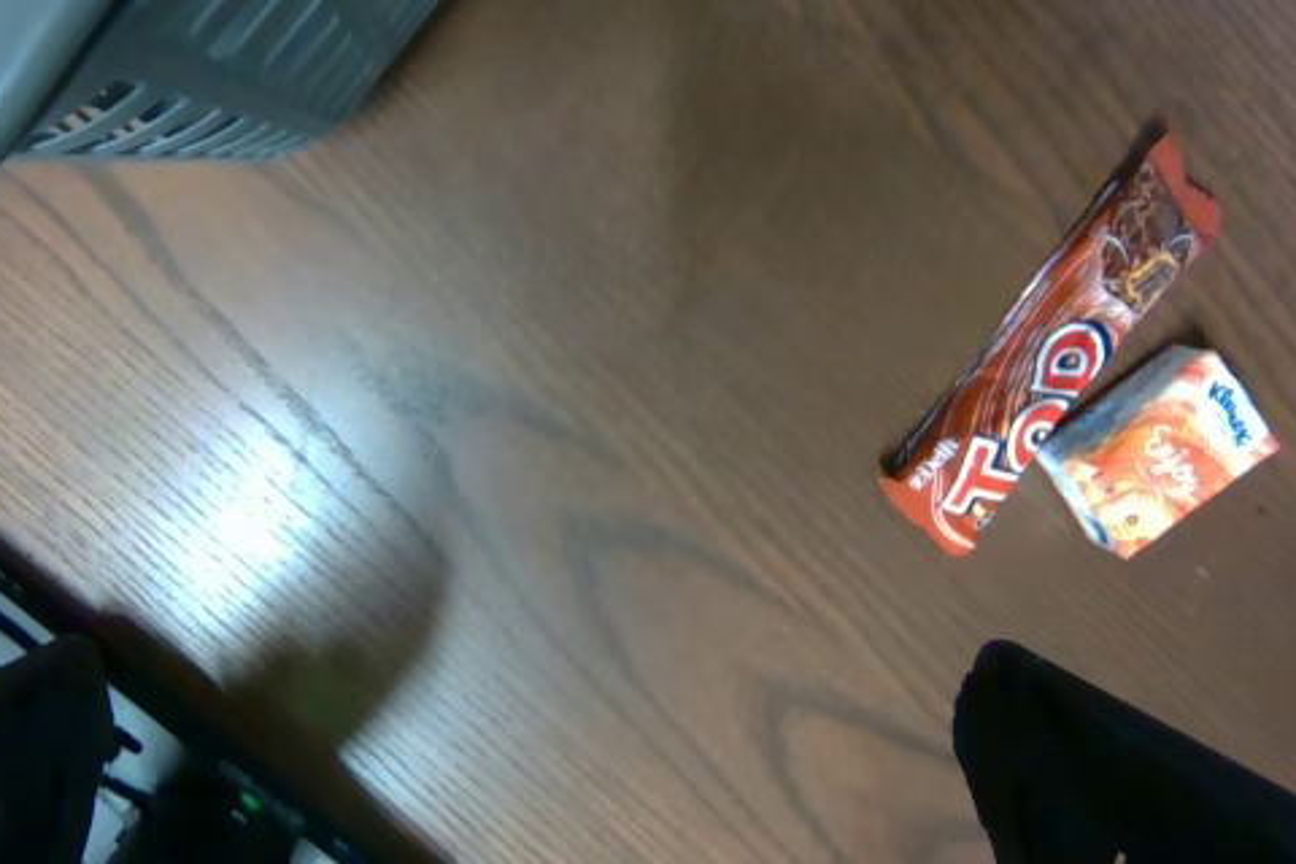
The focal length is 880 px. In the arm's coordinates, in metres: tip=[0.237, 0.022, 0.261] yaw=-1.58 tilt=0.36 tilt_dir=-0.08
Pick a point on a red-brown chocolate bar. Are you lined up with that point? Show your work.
Red-brown chocolate bar: pixel (1146, 228)
Spot straight below the gripper: (510, 396)
Offset right in the picture ≈ 0.245 m
Offset up in the picture ≈ 0.071 m
Picture right, in the arm's axes = (cos(yaw), sin(yaw)) = (cos(-1.58), sin(-1.58)) = (-0.009, -1.000)
Picture up, in the arm's axes = (-sin(yaw), cos(yaw)) = (1.000, -0.009)
Move = offset right × picture right + offset up × picture up = 0.245 × (-0.009, -1.000) + 0.071 × (1.000, -0.009) = (0.069, -0.246) m
New position = tip + move = (0.237, 0.022) + (0.069, -0.246) = (0.306, -0.224) m
Distance to move = √(0.069² + (-0.246)²) = 0.255 m
Lined up (within 0.02 m)? 0.255 ≥ 0.02, so no
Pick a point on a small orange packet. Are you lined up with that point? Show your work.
Small orange packet: pixel (1167, 436)
Spot straight below the gripper: (510, 396)
Offset right in the picture ≈ 0.252 m
Offset up in the picture ≈ -0.009 m
Picture right, in the arm's axes = (cos(yaw), sin(yaw)) = (cos(-1.58), sin(-1.58)) = (-0.009, -1.000)
Picture up, in the arm's axes = (-sin(yaw), cos(yaw)) = (1.000, -0.009)
Move = offset right × picture right + offset up × picture up = 0.252 × (-0.009, -1.000) + (-0.009) × (1.000, -0.009) = (-0.011, -0.252) m
New position = tip + move = (0.237, 0.022) + (-0.011, -0.252) = (0.226, -0.230) m
Distance to move = √((-0.011)² + (-0.252)²) = 0.252 m
Lined up (within 0.02 m)? 0.252 ≥ 0.02, so no
